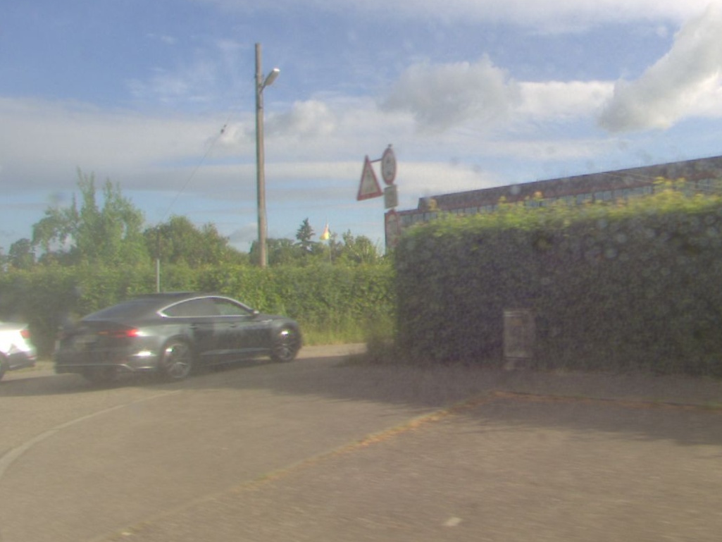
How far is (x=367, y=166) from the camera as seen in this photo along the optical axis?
12.5 metres

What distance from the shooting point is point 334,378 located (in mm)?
9874

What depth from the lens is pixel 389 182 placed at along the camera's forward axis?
11805 millimetres

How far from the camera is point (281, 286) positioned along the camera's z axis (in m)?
19.9

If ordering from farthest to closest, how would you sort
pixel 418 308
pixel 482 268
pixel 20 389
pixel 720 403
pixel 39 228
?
1. pixel 39 228
2. pixel 20 389
3. pixel 418 308
4. pixel 482 268
5. pixel 720 403

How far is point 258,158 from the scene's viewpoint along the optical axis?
20.8m

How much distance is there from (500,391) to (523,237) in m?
2.61

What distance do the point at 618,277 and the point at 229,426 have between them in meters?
5.01

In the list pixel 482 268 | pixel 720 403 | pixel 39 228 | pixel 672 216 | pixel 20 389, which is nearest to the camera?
pixel 720 403

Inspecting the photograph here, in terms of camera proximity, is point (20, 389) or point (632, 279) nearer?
point (632, 279)

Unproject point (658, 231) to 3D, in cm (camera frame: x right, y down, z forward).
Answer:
(375, -50, 829)

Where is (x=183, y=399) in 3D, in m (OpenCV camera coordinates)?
(-2.19, 1.57, 9.21)

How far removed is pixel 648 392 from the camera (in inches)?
283

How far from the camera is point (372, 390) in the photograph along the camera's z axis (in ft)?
28.2

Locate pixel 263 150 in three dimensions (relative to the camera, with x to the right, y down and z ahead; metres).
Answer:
(-2.69, -3.28, 20.71)

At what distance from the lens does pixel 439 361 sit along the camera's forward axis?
10690mm

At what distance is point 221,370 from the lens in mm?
12735

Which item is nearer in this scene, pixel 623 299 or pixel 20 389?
pixel 623 299

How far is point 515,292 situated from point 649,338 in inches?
83.7

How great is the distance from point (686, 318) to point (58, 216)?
2524 cm

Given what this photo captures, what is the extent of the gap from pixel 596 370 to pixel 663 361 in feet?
2.98

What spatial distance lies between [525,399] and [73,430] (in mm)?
4734

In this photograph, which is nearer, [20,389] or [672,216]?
[672,216]
